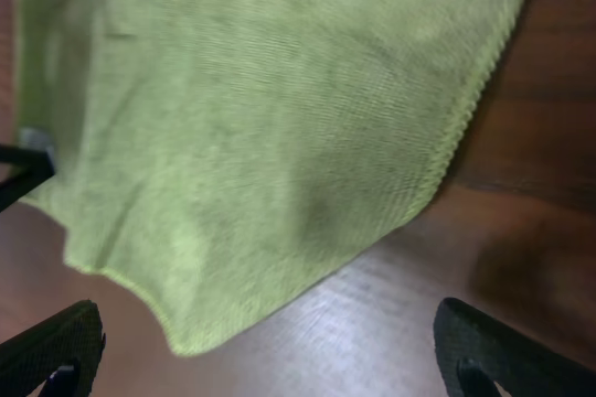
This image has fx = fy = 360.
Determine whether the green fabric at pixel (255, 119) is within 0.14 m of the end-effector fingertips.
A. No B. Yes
B
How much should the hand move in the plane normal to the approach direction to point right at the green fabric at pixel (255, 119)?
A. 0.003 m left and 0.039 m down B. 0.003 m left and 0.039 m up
B
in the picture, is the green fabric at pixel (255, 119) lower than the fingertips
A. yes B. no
B
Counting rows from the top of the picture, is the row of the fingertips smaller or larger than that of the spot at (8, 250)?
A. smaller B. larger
B
